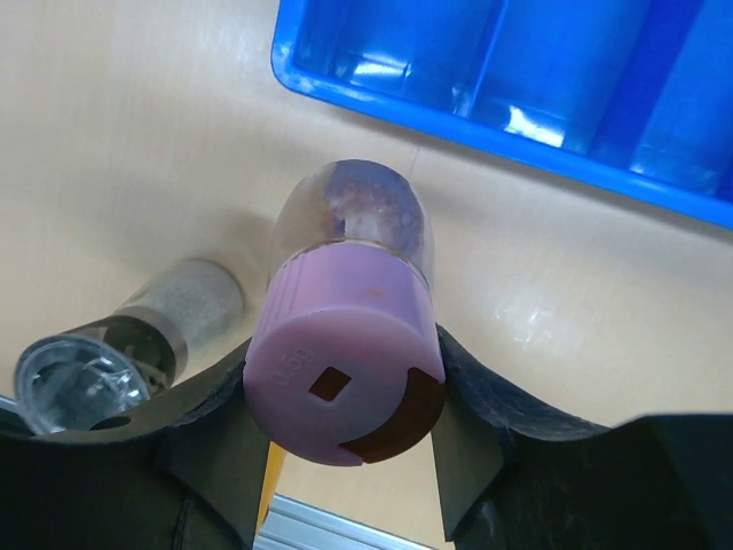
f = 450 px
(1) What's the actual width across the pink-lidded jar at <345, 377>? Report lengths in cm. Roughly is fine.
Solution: 4
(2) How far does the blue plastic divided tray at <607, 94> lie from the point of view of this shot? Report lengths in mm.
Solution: 258
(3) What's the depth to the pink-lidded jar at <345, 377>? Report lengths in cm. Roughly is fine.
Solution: 10
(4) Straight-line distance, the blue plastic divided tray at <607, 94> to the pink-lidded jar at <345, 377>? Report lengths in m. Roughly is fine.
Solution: 0.25
